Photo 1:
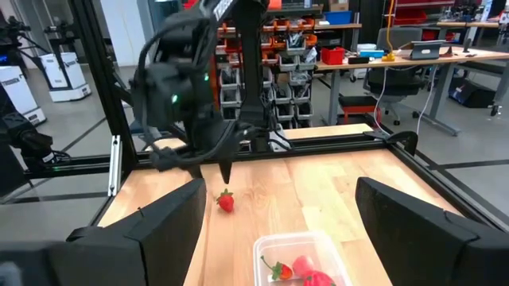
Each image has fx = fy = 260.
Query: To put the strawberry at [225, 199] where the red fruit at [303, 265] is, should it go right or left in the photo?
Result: Right.
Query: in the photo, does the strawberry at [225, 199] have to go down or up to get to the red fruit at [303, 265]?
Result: Down.
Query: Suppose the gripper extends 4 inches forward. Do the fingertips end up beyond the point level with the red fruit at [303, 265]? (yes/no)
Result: No.
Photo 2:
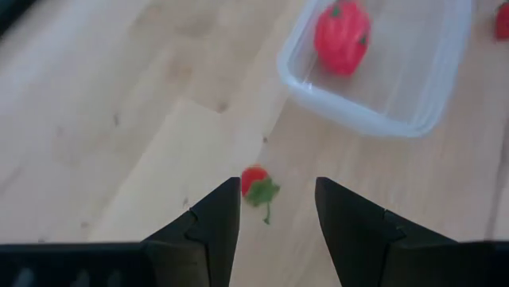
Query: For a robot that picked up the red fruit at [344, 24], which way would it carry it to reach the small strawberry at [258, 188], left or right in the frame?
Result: Left.
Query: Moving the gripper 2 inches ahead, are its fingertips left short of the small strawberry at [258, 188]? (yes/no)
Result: Yes.
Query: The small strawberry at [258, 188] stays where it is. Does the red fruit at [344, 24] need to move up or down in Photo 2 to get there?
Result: Down.
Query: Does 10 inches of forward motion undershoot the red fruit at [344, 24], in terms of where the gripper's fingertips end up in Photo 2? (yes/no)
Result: No.
